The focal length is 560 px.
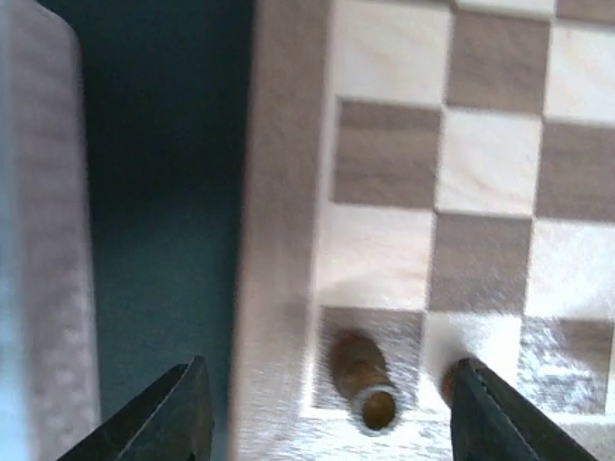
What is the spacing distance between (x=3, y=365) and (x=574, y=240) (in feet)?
0.58

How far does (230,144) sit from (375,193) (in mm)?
51

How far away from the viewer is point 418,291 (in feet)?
0.53

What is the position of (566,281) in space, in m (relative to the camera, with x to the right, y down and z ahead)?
(0.079, 0.015, 0.165)

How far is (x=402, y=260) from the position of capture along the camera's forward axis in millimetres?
160

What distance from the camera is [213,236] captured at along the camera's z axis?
0.18 meters

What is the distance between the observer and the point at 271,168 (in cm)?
15.4

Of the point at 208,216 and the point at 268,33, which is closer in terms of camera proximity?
the point at 268,33

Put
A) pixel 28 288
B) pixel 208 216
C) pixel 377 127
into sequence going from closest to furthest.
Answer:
pixel 28 288 → pixel 377 127 → pixel 208 216

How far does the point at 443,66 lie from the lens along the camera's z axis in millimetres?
155

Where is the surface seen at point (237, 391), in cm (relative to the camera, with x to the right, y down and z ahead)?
(-2.0, 4.6, 16.0)

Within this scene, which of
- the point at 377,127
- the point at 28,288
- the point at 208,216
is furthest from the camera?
the point at 208,216

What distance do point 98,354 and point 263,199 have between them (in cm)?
7.6

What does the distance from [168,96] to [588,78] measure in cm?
12.8

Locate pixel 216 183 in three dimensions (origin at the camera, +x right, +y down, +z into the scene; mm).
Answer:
(-29, -15, 177)

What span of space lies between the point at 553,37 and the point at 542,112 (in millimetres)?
22

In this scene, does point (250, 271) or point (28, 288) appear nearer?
point (28, 288)

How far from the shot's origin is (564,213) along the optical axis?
162 mm

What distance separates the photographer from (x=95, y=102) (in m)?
0.17

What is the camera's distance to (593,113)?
6.29 inches

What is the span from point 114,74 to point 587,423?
0.601ft

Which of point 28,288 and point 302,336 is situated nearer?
point 28,288

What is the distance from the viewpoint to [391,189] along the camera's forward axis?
0.16 meters
